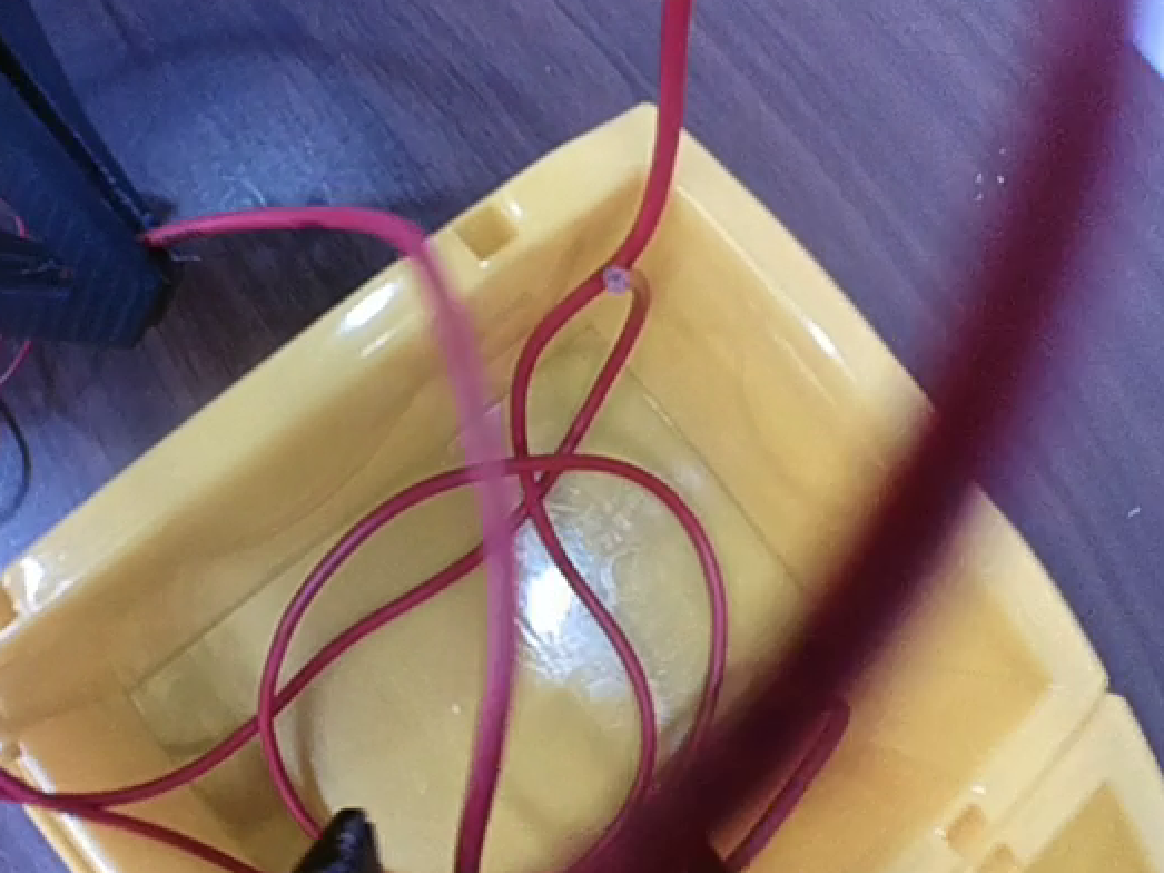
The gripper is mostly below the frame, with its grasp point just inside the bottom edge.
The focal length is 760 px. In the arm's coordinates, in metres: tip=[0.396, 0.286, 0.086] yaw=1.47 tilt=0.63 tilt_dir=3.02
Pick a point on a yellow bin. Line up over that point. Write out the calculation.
Yellow bin: pixel (65, 671)
Where the gripper would land: (502, 752)
Offset right in the picture ≈ -0.077 m
Offset up in the picture ≈ 0.019 m
Picture right, in the arm's axes = (cos(yaw), sin(yaw)) = (cos(1.47), sin(1.47)) = (0.101, 0.995)
Picture up, in the arm's axes = (-sin(yaw), cos(yaw)) = (-0.995, 0.101)
Move = offset right × picture right + offset up × picture up = -0.077 × (0.101, 0.995) + 0.019 × (-0.995, 0.101) = (-0.027, -0.075) m
Goal = tip + move = (0.396, 0.286) + (-0.027, -0.075) = (0.369, 0.211) m
Length of the move = √((-0.027)² + (-0.075)²) = 0.080 m
Lined up already (within 0.02 m)? 0.080 ≥ 0.02, so no
